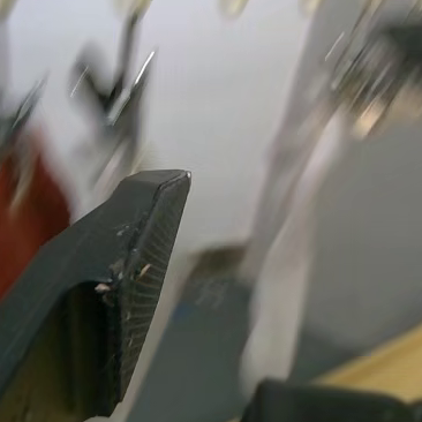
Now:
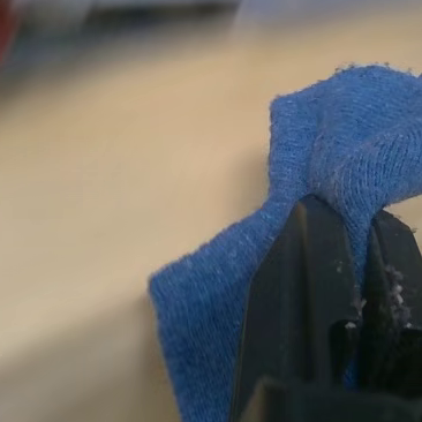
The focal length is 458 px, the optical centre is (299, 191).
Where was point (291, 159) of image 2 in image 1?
out of view
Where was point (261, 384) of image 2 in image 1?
on the gripper
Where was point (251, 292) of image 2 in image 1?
on the gripper
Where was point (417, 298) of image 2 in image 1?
on the gripper
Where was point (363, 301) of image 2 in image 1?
on the gripper
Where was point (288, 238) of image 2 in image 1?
on the gripper
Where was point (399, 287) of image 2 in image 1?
on the gripper
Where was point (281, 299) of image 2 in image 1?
on the gripper
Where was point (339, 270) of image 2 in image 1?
on the gripper
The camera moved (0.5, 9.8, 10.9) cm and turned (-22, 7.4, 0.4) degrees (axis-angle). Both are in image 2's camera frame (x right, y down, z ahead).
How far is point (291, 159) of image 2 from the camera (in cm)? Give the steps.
Match in image 1: out of view, so can't triangulate
Estimated depth ~ 11.6 cm
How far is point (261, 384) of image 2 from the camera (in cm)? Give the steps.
Match in image 1: it moves with the camera, so can't triangulate
Estimated depth ~ 5.4 cm
